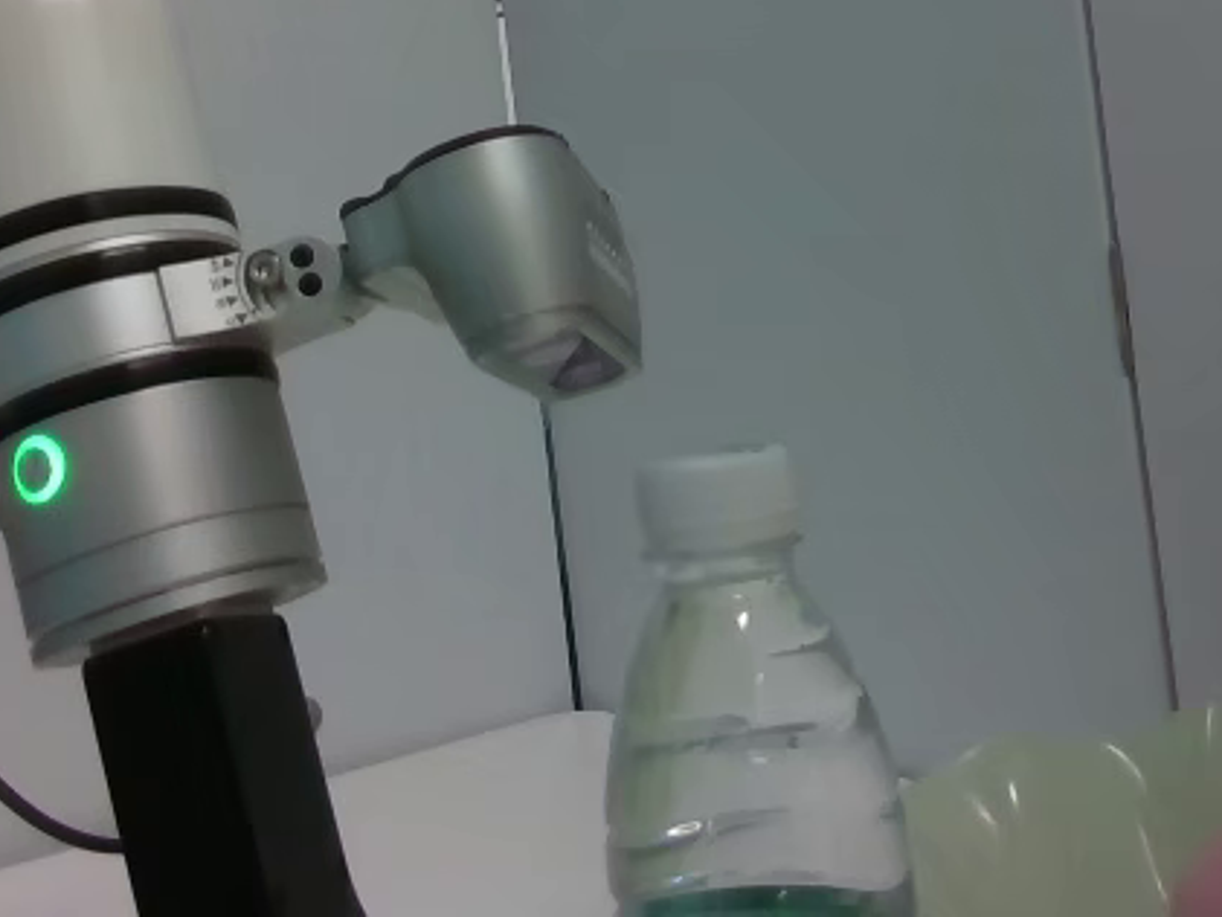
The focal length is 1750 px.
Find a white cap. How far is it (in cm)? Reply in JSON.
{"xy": [712, 503], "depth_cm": 33.9}
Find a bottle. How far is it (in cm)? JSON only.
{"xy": [753, 784], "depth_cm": 33.1}
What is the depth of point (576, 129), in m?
0.89
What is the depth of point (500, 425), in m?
0.92
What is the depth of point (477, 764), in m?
0.84
